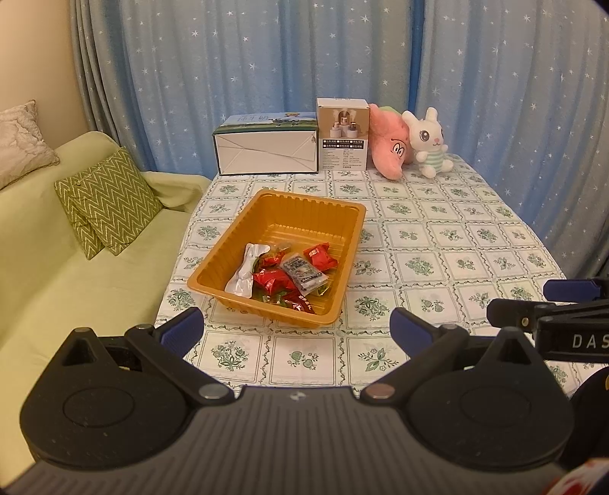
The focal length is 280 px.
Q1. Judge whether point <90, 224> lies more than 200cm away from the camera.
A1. no

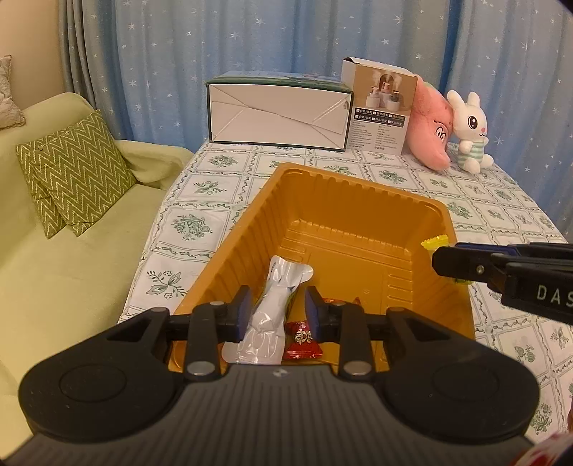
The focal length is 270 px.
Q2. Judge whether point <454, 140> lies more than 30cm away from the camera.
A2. yes

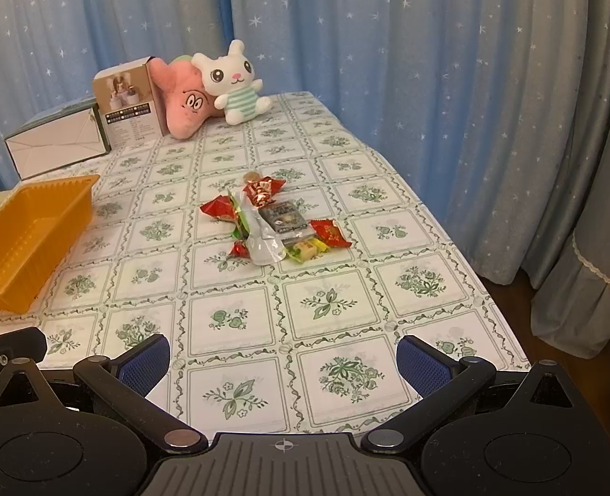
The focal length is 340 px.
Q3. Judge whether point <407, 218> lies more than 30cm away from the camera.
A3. yes

